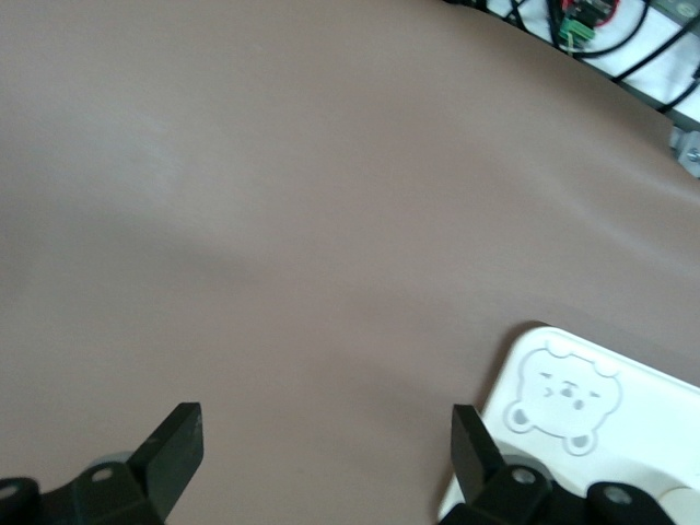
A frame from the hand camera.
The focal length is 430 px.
- Is the spot at (228,249) in excess of 74cm from the lens?
(a) No
(b) Yes
- a
- How far is the spot at (38,394) from where the picture was taken?
(a) 135cm
(b) 70cm
(c) 36cm
- c
- Please report the distance between the lens and the spot at (91,164).
(a) 36cm
(b) 53cm
- a
- Ranking the spot at (640,67) and the spot at (115,505) by distance from the camera, which comes out farther?
(a) the spot at (640,67)
(b) the spot at (115,505)
- a
